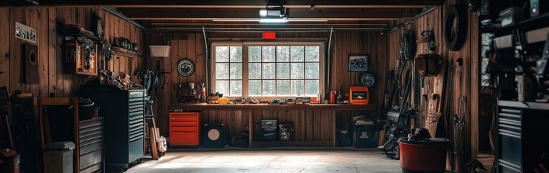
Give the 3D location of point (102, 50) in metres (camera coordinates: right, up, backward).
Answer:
(-2.43, 0.50, -6.48)

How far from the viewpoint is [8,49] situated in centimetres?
450

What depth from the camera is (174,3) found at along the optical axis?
5785mm

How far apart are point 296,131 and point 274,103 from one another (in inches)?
31.6

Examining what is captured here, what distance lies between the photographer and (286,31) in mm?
8891

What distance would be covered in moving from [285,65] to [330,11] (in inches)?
74.0

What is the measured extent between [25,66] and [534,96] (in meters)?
4.75

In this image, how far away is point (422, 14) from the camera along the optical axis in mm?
6887

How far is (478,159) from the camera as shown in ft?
16.2

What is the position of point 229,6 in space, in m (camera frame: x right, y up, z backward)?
(-0.59, 1.04, -5.99)

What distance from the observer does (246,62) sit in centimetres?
901

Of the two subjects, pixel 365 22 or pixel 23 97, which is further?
pixel 365 22

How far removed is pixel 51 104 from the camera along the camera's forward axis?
16.5ft

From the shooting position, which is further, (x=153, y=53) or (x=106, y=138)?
(x=153, y=53)

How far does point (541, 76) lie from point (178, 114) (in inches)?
251

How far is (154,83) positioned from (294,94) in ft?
8.80

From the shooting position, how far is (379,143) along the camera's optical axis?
847 centimetres

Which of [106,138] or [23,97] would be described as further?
[106,138]

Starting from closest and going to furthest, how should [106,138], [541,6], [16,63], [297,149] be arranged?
1. [541,6]
2. [16,63]
3. [106,138]
4. [297,149]

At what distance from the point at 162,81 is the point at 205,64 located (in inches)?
35.9

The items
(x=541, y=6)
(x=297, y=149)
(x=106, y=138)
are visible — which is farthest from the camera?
(x=297, y=149)

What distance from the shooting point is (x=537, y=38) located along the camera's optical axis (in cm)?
340

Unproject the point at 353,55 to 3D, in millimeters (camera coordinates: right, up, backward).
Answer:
(1535, 590, -8883)
